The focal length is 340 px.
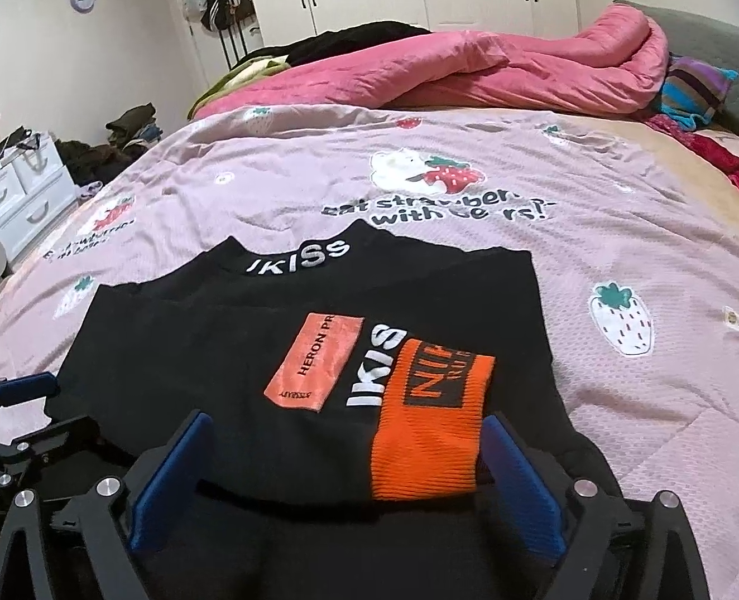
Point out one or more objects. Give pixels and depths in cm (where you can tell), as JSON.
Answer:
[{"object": "orange cuff", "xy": [428, 428], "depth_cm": 15.1}, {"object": "striped cushion", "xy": [690, 92]}, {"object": "rumpled pink duvet", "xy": [461, 67], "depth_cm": 71.5}]

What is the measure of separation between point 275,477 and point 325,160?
1.481ft

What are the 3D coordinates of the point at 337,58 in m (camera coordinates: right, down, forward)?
(-0.071, -0.625, 0.719)

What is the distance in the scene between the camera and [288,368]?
200 mm

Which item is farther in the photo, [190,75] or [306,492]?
[190,75]

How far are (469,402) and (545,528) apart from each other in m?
0.090

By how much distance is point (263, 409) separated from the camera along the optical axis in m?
0.177

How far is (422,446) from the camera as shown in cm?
14.5

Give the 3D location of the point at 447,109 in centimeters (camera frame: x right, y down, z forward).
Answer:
(20.0, -47.5, 74.2)

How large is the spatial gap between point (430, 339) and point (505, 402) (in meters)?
0.062

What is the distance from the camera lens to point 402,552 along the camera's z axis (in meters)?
0.121

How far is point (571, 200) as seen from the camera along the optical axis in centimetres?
33.1

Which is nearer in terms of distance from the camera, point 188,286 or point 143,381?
point 143,381

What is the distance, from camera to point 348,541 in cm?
12.8

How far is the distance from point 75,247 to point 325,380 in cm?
57.0

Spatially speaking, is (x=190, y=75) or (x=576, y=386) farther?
(x=190, y=75)

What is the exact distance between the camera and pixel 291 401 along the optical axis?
0.180 m

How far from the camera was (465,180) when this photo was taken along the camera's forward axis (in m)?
0.387
